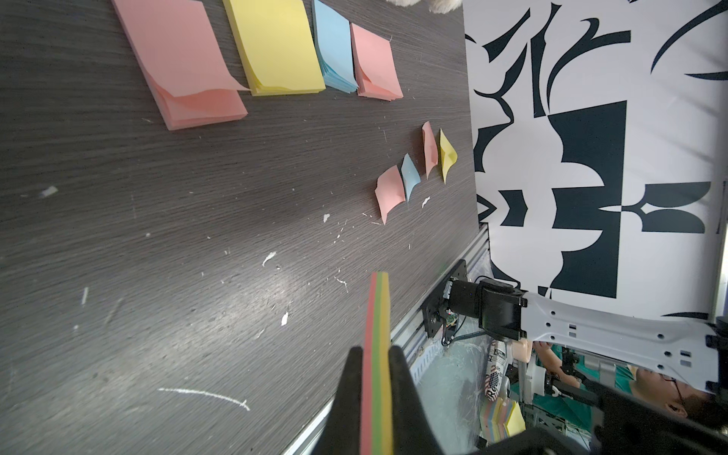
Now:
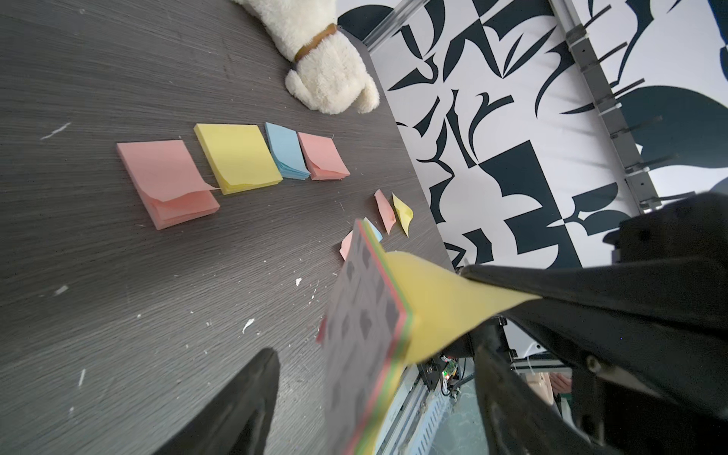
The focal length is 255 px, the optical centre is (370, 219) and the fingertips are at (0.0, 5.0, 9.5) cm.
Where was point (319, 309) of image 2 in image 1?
[342, 250]
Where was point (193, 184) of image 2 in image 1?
[215, 76]
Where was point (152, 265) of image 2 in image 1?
[163, 176]
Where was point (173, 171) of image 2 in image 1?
[189, 50]
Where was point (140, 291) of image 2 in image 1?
[148, 205]
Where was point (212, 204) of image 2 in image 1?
[238, 109]
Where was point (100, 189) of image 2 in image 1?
[90, 57]
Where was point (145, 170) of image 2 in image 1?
[152, 42]
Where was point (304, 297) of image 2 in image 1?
[329, 235]
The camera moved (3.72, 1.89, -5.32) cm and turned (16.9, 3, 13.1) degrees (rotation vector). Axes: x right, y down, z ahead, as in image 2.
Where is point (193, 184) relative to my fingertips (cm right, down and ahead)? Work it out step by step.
Match in image 1: (215, 76)
Lens distortion: small, but non-square pixels can throw off triangulation
Estimated depth ≈ 24.7 cm
Right of the camera ≈ -17.2 cm
Down from the camera ≈ -3.1 cm
Offset = (right, down, depth) - fingertips = (-17.2, -3.1, 24.7) - (0.0, 5.0, 9.5) = (-17.2, -8.1, 15.2) cm
Between the fingers? no
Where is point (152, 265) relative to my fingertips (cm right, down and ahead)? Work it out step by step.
Match in image 1: (163, 176)
Lens distortion: small, but non-square pixels can throw off triangulation
Estimated depth ≈ 21.3 cm
Right of the camera ≈ -18.3 cm
Down from the camera ≈ 3.7 cm
Offset = (right, down, depth) - fingertips = (-18.3, 3.7, 21.3) - (0.0, 5.0, 9.5) = (-18.3, -1.3, 11.8) cm
Between the fingers? no
